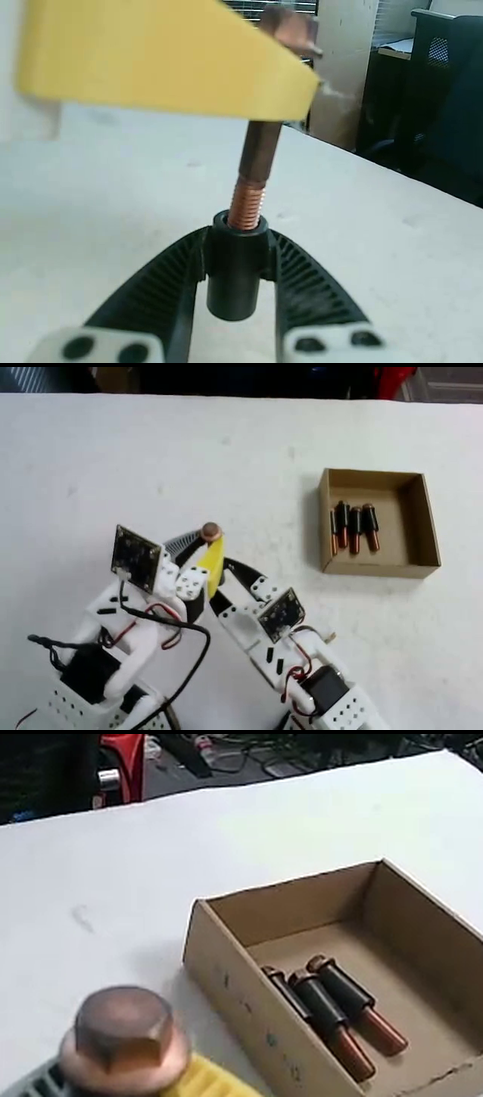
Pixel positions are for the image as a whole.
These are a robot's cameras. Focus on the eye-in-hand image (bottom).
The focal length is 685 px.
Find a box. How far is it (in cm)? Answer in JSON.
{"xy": [268, 1009], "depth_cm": 35.0}
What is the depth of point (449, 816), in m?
0.637
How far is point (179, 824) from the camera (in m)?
0.571
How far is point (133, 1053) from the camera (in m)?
0.110
